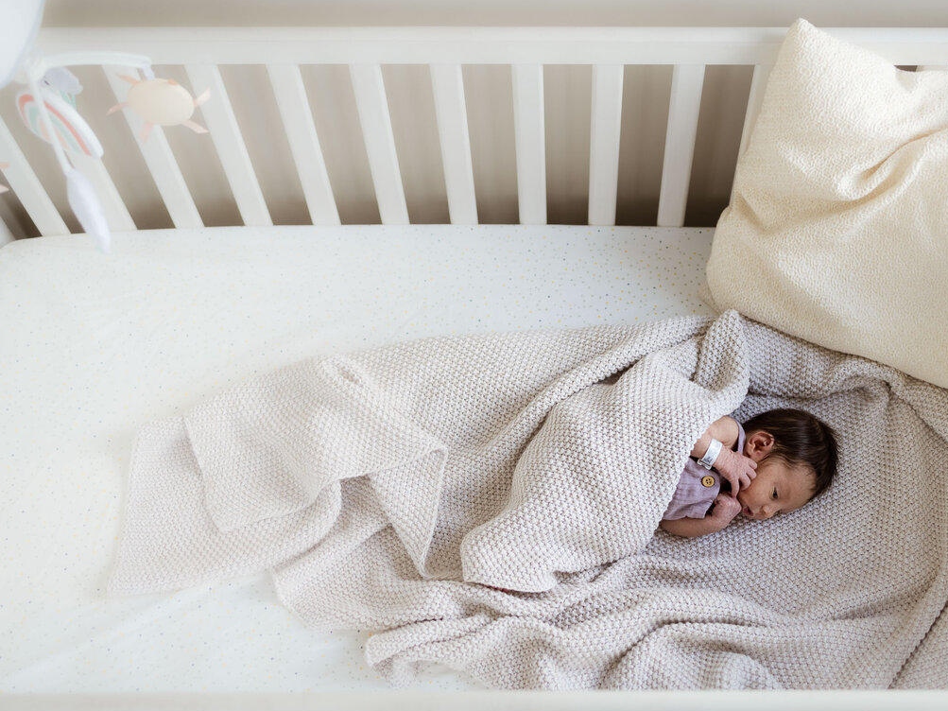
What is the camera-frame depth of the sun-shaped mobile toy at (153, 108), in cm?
93.4
